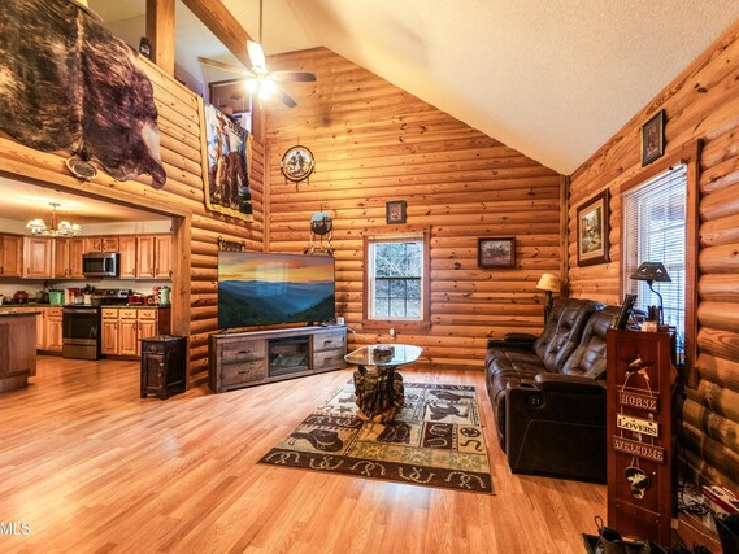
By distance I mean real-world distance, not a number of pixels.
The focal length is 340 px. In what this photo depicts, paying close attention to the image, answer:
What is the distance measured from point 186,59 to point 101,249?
12.3ft

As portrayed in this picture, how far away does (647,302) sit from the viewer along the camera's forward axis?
2806 mm

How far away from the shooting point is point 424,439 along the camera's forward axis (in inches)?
108

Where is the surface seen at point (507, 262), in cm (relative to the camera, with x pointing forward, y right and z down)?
(496, 207, -21)

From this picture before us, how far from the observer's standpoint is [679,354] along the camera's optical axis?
2269 mm

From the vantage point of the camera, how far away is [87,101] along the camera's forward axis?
306 centimetres

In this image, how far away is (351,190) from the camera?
5.56 meters

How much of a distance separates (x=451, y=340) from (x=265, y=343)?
9.00ft

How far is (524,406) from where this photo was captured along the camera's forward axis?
2240 millimetres

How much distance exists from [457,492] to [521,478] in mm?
501

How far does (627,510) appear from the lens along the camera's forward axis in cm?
170

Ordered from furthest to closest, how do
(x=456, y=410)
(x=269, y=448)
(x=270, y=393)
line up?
(x=270, y=393)
(x=456, y=410)
(x=269, y=448)

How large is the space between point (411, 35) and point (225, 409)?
4.46 meters

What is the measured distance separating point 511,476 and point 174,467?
231 centimetres

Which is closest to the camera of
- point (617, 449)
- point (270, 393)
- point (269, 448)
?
point (617, 449)

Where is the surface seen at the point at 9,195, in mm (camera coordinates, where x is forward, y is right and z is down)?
(4584, -4770, -1087)

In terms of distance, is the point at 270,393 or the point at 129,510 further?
the point at 270,393

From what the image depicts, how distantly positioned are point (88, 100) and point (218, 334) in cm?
267

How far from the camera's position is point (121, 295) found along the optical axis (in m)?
6.17

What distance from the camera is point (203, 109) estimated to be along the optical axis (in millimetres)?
4510

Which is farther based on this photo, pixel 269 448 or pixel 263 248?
pixel 263 248

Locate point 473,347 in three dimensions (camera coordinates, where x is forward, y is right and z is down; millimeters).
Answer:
(5103, 1604, 1077)
